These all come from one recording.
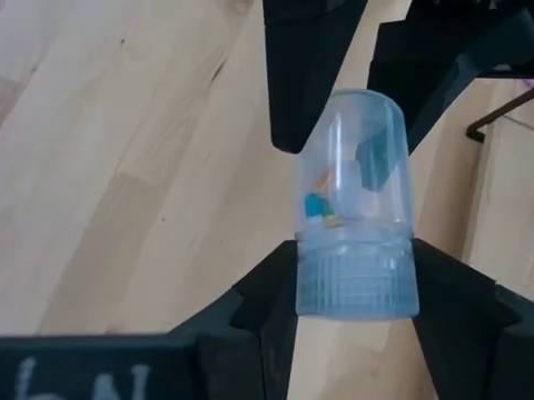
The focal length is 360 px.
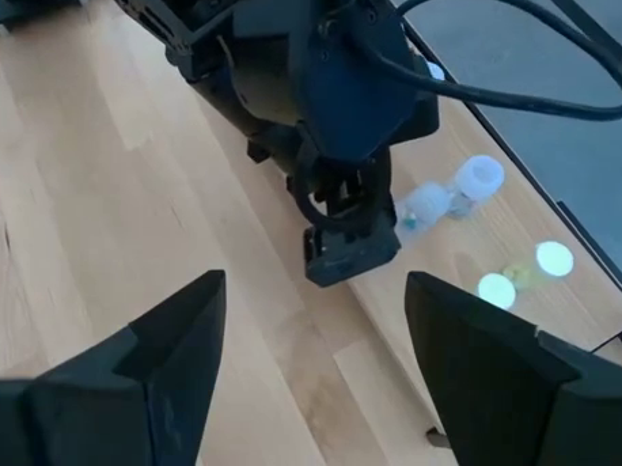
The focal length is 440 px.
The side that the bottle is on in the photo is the right.
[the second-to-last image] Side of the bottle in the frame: right.
